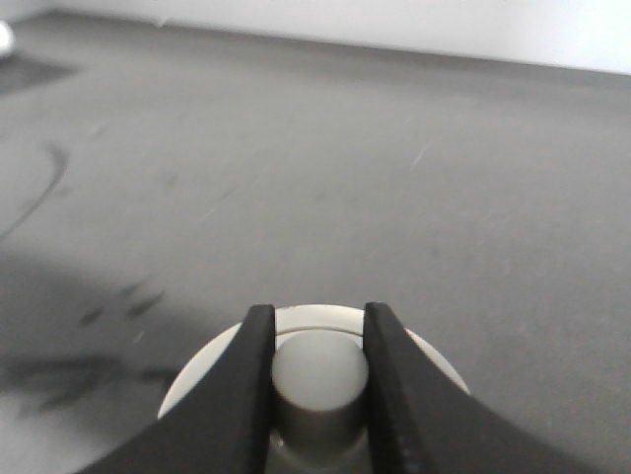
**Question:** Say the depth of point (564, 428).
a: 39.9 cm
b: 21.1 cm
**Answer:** b

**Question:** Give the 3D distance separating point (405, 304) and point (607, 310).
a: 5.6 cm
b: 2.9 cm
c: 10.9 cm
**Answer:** c

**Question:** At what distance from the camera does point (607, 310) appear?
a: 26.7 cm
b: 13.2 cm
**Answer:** a

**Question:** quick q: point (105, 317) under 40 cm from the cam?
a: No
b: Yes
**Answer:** b

